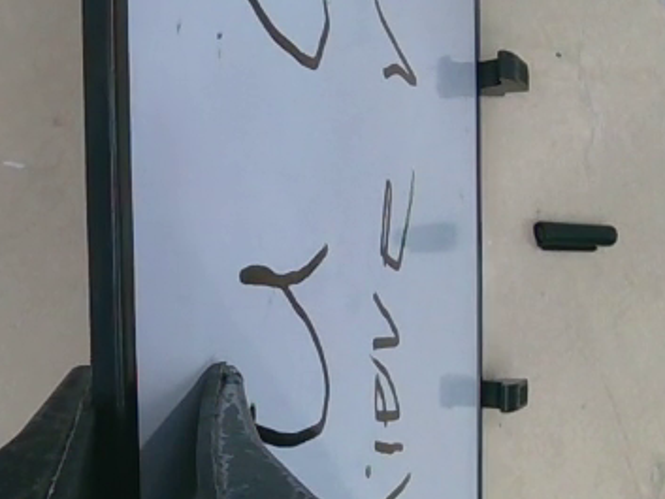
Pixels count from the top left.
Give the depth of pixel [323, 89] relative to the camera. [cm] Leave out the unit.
20.0
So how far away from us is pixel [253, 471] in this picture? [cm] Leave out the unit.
9.5
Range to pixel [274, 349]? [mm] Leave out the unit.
172
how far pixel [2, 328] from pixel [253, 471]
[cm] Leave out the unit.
28.0
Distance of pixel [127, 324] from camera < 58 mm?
no
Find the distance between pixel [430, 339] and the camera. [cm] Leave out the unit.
31.0
